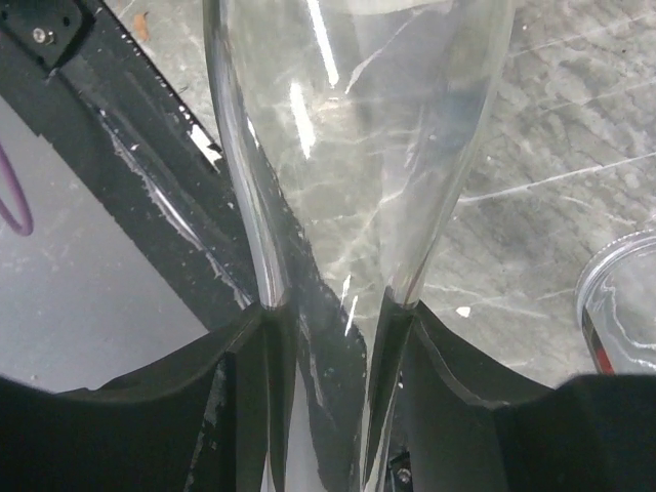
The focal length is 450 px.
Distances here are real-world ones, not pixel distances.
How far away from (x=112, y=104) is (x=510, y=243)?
0.31m

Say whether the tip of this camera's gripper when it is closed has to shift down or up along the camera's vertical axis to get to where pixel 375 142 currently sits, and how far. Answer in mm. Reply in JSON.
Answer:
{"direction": "up", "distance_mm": 55}

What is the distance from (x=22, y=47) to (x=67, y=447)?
0.41m

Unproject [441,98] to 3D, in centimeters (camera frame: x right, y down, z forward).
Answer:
(4.0, -5.2, 15.5)

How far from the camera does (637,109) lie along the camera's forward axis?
9.36 inches

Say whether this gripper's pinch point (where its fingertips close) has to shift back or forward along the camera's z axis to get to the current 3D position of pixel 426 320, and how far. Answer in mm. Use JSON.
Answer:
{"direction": "back", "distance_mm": 38}

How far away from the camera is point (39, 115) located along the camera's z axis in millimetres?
374

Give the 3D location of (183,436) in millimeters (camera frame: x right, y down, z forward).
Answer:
(-21, 28, 68)

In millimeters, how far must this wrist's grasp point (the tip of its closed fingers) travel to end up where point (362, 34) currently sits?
94

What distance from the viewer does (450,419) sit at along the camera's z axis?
0.07m

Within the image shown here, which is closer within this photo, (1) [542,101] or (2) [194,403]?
(2) [194,403]

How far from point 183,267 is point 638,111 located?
33.8 cm

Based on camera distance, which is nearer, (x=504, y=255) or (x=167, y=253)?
(x=504, y=255)

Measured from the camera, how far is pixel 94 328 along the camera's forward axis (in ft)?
1.44

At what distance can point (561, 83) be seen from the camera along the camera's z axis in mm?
246

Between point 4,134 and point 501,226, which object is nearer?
point 501,226

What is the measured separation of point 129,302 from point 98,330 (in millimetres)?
56

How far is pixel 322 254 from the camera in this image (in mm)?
169

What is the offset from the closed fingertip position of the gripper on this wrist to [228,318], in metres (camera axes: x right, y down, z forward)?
(-0.087, 0.042, 0.229)

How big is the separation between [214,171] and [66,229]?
165mm

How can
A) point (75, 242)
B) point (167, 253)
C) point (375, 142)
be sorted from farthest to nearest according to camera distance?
point (75, 242) → point (167, 253) → point (375, 142)

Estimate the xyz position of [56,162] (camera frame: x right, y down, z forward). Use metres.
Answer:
(-0.226, -0.070, 0.385)

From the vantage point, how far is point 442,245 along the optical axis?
0.30 meters

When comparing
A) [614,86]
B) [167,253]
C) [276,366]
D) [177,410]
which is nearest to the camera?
[177,410]

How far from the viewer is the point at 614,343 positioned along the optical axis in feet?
0.93

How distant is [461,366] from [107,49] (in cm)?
35.9

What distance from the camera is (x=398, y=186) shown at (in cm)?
15.8
